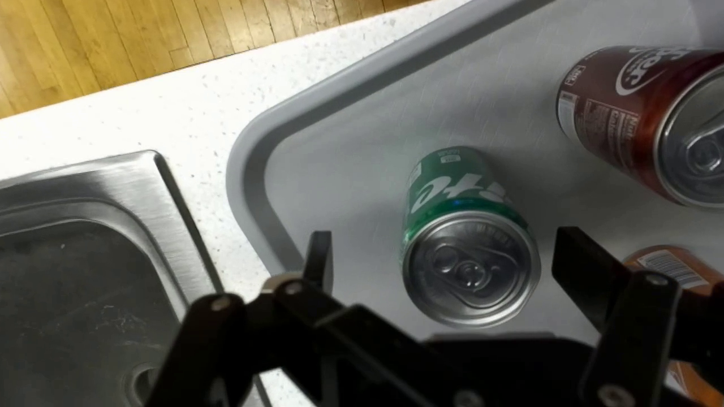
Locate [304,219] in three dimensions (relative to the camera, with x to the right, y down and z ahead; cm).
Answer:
(-4.1, 1.4, 27.9)

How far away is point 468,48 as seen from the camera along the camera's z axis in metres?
0.234

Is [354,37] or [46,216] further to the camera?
[46,216]

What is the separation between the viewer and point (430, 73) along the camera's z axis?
0.788 feet

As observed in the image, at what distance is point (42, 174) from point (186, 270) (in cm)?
11.9

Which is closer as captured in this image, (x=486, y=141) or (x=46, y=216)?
(x=486, y=141)

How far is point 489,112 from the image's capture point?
0.244 m

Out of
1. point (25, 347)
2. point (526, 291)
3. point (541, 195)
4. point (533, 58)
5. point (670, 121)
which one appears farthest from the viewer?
point (25, 347)

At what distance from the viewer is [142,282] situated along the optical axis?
47.2 centimetres

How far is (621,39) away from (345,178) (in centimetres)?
17.4

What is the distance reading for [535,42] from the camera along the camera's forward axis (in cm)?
22.9

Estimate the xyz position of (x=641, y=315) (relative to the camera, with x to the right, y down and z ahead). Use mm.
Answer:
(61, 26, 92)

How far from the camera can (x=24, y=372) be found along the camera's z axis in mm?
526

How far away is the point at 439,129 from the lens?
25.0cm

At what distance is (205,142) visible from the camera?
27.0cm

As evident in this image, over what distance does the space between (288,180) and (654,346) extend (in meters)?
0.222

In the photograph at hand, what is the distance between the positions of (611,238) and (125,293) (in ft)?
1.618

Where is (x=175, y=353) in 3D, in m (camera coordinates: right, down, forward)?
(-0.040, 0.033, 0.088)

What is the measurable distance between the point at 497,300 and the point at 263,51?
0.625 ft

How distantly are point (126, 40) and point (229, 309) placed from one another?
125.5 centimetres

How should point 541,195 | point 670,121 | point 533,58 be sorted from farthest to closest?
point 541,195 > point 533,58 > point 670,121

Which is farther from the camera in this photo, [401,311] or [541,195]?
[401,311]

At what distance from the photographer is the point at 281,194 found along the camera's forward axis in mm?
274
